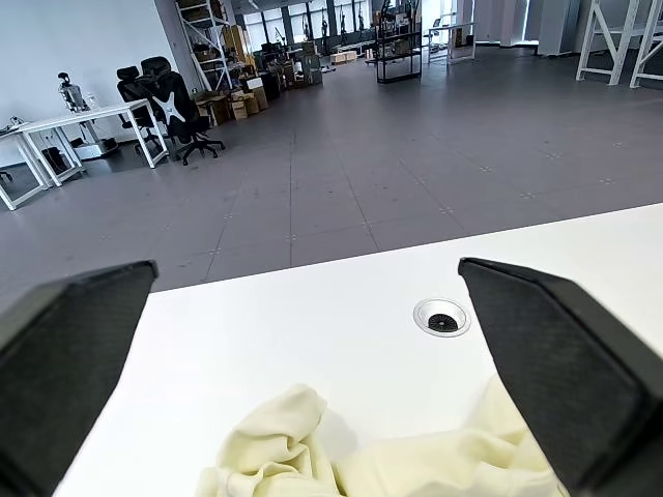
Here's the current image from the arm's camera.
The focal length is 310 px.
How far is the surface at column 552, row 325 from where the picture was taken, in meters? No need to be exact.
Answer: I'd say 0.06 meters.
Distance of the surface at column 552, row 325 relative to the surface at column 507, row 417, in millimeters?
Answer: Roughly 269 millimeters in a straight line.
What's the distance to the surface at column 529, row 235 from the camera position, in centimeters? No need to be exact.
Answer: 49 centimeters from the camera.
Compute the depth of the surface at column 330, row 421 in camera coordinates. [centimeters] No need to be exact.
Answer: Looks like 30 centimeters.
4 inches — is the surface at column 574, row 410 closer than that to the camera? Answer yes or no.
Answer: yes
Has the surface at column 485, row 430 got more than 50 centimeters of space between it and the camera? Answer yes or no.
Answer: no
